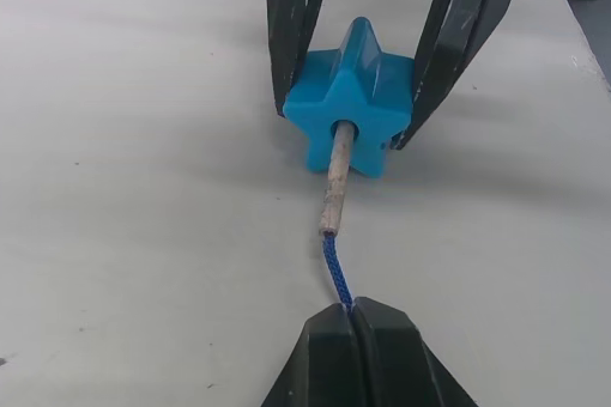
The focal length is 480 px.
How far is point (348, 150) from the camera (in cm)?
11.9
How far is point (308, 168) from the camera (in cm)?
13.0
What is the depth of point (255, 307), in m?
0.105
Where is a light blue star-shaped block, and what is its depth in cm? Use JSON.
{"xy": [358, 83], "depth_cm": 11.0}
